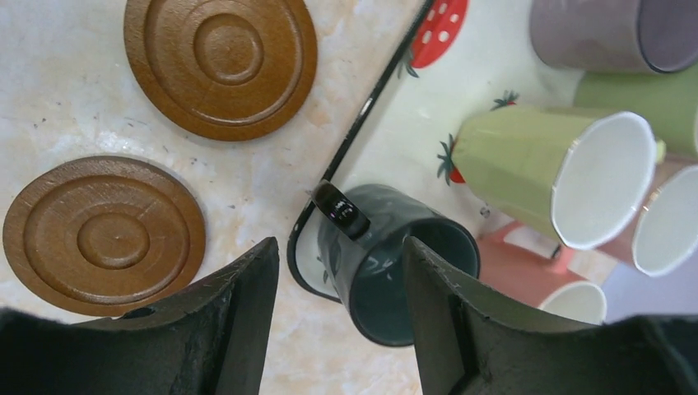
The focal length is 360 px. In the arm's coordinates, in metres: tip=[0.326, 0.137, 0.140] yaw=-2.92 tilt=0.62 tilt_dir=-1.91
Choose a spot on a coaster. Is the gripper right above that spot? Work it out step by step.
Coaster: pixel (105, 228)
Spot straight below the gripper: (281, 171)
Offset right in the image: about -0.114 m
Offset up in the image: about -0.025 m
Image right, in the arm's axes = (cos(yaw), sin(yaw)) = (cos(-2.92), sin(-2.92)) = (-0.976, -0.220)
Image up, in the arm's axes = (-sin(yaw), cos(yaw)) = (0.220, -0.976)
Move = offset right * image right + offset up * image up = -0.114 * (-0.976, -0.220) + (-0.025) * (0.220, -0.976) = (0.106, 0.049) m
New position = tip + move = (0.326, 0.137) + (0.106, 0.049) = (0.432, 0.186) m
Length of the move = sqrt(0.106^2 + 0.049^2) = 0.117 m
Lined up (within 0.02 m)? 0.117 >= 0.02, so no
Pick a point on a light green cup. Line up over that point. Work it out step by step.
Light green cup: pixel (556, 164)
Spot straight below the gripper: (281, 171)
Offset right in the image: about 0.128 m
Offset up in the image: about 0.023 m
Image right, in the arm's axes = (cos(yaw), sin(yaw)) = (cos(-2.92), sin(-2.92)) = (-0.976, -0.220)
Image up, in the arm's axes = (-sin(yaw), cos(yaw)) = (0.220, -0.976)
Move = offset right * image right + offset up * image up = 0.128 * (-0.976, -0.220) + 0.023 * (0.220, -0.976) = (-0.120, -0.051) m
New position = tip + move = (0.326, 0.137) + (-0.120, -0.051) = (0.206, 0.086) m
Length of the move = sqrt((-0.120)^2 + (-0.051)^2) = 0.130 m
Already lined up (within 0.02 m)? 0.130 >= 0.02, so no
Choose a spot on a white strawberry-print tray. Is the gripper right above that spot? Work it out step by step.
White strawberry-print tray: pixel (471, 70)
Spot straight below the gripper: (281, 171)
Offset right in the image: about 0.154 m
Offset up in the image: about 0.071 m
Image right, in the arm's axes = (cos(yaw), sin(yaw)) = (cos(-2.92), sin(-2.92)) = (-0.976, -0.220)
Image up, in the arm's axes = (-sin(yaw), cos(yaw)) = (0.220, -0.976)
Move = offset right * image right + offset up * image up = 0.154 * (-0.976, -0.220) + 0.071 * (0.220, -0.976) = (-0.135, -0.103) m
New position = tip + move = (0.326, 0.137) + (-0.135, -0.103) = (0.191, 0.034) m
Length of the move = sqrt((-0.135)^2 + (-0.103)^2) = 0.170 m
Lined up (within 0.02 m)? 0.170 >= 0.02, so no
